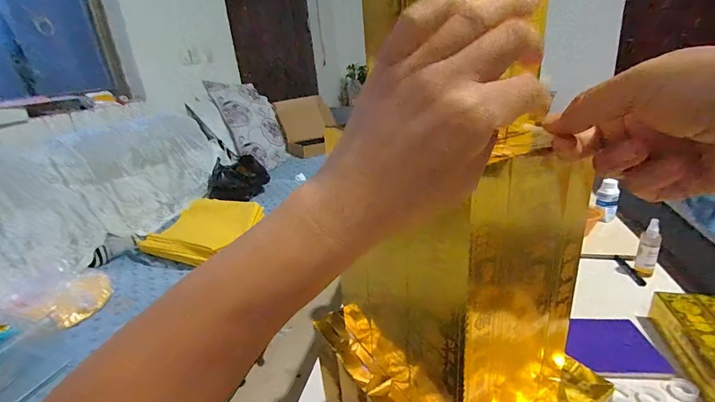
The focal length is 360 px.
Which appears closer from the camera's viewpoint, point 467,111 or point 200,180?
point 467,111

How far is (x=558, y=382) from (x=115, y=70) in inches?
95.99

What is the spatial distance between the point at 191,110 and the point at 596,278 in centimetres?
221.3

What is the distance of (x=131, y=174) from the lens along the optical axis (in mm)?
1641

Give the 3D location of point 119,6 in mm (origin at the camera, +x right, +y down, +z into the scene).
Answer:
(-1301, -1066, 1974)

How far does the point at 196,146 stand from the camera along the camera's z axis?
201.8cm

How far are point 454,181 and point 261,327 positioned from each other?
0.428 feet

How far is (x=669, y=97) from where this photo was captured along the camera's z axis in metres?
0.163

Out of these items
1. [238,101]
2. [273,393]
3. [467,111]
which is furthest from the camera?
[238,101]

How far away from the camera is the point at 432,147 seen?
173 mm

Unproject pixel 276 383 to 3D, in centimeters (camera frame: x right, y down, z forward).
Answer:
(-32.2, 72.8, 145.8)

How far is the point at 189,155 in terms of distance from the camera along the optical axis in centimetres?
195.9

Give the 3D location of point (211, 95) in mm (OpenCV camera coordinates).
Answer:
(-940, -677, 2328)

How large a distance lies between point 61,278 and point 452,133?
1.457 metres

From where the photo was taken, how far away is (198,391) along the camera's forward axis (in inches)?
7.72

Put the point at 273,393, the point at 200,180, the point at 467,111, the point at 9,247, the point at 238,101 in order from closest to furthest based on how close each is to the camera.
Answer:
the point at 467,111 < the point at 9,247 < the point at 273,393 < the point at 200,180 < the point at 238,101

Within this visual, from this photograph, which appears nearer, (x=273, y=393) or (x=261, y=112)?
(x=273, y=393)

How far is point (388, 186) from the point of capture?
0.182m

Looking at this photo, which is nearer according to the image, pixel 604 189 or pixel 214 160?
pixel 604 189

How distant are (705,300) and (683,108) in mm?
824

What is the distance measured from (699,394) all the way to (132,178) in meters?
1.935

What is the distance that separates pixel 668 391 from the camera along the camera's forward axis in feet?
2.096

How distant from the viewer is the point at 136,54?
2077 millimetres
